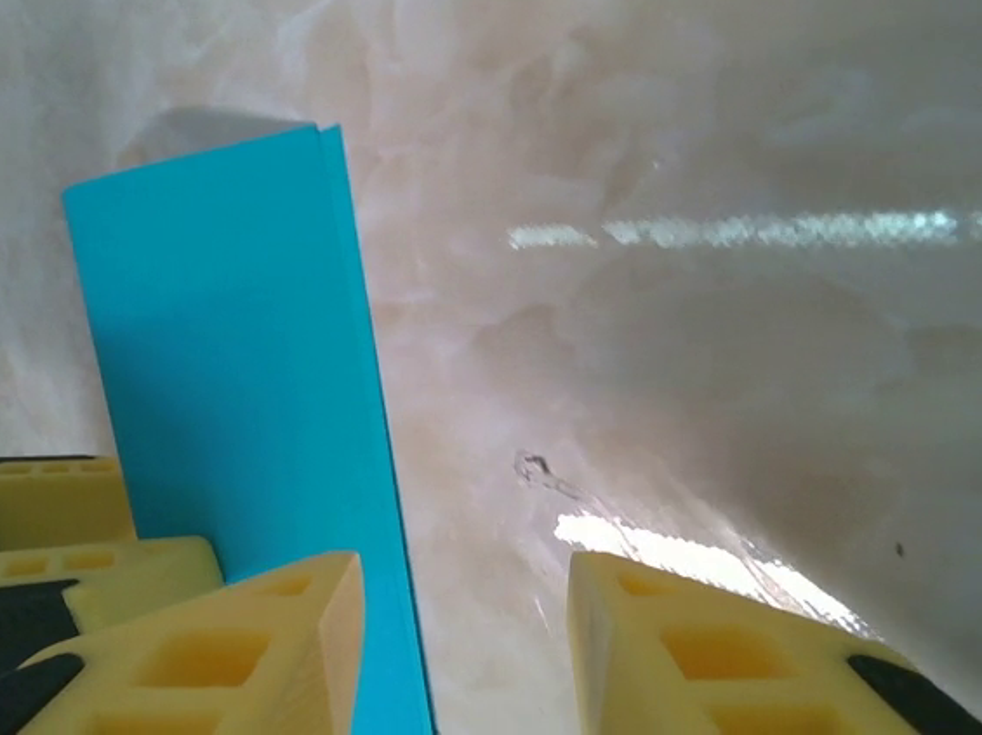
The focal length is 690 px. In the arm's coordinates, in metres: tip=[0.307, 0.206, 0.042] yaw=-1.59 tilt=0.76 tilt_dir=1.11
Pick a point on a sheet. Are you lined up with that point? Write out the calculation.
Sheet: at (237, 370)
Spot straight below the gripper: (595, 505)
Offset right in the image ≈ -0.086 m
Offset up in the image ≈ 0.014 m
Image right, in the arm's axes = (cos(yaw), sin(yaw)) = (cos(-1.59), sin(-1.59)) = (-0.019, -1.000)
Image up, in the arm's axes = (-sin(yaw), cos(yaw)) = (1.000, -0.019)
Move = offset right * image right + offset up * image up = -0.086 * (-0.019, -1.000) + 0.014 * (1.000, -0.019) = (0.016, 0.086) m
Target = tip + move = (0.307, 0.206) + (0.016, 0.086) = (0.323, 0.292) m
Distance to move = sqrt(0.016^2 + 0.086^2) = 0.087 m
Lined up (within 0.02 m)? 0.087 >= 0.02, so no
